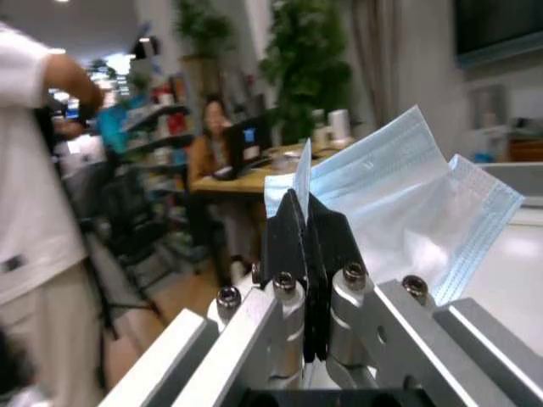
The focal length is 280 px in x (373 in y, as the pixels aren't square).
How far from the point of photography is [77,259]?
0.944 metres

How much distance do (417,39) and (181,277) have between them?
2720mm

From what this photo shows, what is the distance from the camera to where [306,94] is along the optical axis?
8.575ft

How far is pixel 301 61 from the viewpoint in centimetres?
268.7

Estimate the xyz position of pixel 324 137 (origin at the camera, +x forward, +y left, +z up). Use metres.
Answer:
(1.723, -0.349, 0.321)

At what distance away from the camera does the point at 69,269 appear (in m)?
0.952

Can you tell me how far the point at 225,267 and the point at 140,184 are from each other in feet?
6.350

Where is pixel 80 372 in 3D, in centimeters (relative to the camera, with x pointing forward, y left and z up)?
(100.1, 69.5, -46.0)

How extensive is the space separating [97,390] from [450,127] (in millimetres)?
2718

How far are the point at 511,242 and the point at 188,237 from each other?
109.23 inches

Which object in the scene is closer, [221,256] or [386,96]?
[221,256]

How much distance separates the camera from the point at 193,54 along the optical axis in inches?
146.47

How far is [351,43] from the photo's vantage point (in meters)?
2.684

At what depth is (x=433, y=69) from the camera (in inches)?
89.65

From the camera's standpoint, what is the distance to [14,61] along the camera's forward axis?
767 millimetres

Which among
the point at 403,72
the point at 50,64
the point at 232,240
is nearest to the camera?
the point at 50,64

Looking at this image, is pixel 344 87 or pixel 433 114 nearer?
pixel 433 114

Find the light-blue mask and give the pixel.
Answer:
(399, 199)
